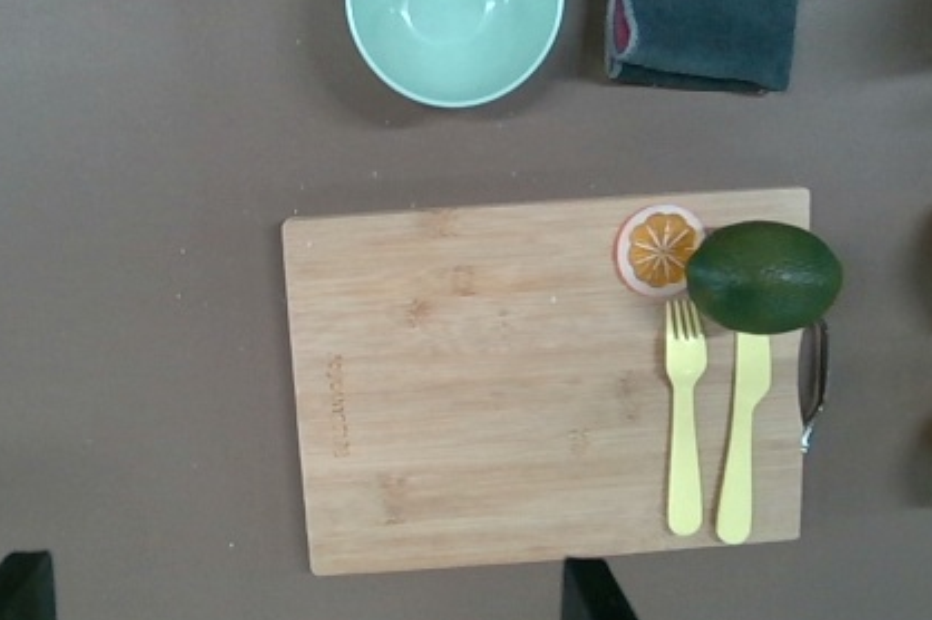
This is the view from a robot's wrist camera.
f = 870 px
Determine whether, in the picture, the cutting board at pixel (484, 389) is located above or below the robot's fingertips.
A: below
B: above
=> B: above
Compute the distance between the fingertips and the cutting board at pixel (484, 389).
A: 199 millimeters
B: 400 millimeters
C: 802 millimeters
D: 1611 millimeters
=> B: 400 millimeters
